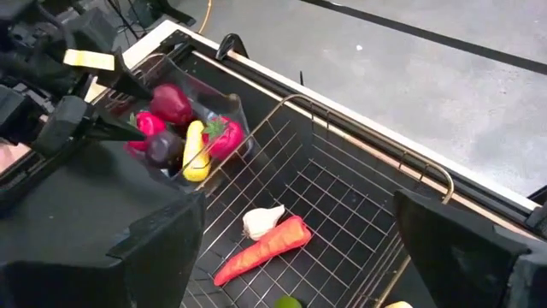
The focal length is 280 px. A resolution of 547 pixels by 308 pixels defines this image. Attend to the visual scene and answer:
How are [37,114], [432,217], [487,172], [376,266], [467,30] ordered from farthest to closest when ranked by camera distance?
[467,30], [487,172], [37,114], [376,266], [432,217]

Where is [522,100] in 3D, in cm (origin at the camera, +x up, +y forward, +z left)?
(26.4, 135.0, -120.3)

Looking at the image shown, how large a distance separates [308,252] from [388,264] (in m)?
0.103

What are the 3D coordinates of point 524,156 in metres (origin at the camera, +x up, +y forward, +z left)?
(-0.008, 1.222, -1.097)

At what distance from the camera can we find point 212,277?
1.284ft

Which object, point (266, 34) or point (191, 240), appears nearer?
point (191, 240)

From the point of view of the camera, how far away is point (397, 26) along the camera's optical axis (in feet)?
5.819

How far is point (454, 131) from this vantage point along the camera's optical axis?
4.422ft

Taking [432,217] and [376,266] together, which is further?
[376,266]

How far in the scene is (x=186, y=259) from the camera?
0.287ft

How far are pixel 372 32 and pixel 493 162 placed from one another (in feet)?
3.462

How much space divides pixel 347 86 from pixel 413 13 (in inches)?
29.18

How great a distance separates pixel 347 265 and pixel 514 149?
4.368ft

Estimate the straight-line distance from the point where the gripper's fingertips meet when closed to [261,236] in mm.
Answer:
288

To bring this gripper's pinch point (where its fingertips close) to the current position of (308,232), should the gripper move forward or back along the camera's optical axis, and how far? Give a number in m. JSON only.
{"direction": "forward", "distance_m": 0.260}

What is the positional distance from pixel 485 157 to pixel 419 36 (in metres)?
0.867

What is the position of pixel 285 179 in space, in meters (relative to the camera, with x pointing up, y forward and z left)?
(-0.040, 0.446, -0.011)

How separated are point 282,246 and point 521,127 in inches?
58.39

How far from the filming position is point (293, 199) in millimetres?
427

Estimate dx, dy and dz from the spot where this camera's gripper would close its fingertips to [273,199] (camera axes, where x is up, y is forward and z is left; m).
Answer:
(-0.052, 0.325, 0.018)

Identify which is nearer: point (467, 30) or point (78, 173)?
point (78, 173)

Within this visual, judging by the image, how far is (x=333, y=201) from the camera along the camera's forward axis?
412mm

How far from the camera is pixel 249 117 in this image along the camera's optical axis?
0.529m

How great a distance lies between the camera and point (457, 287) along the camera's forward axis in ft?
0.245

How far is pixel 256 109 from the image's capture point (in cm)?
53.5

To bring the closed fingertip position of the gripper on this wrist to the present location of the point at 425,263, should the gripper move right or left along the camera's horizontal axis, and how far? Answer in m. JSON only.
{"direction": "right", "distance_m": 0.036}

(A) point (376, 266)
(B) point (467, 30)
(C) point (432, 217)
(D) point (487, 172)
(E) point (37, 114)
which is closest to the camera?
(C) point (432, 217)
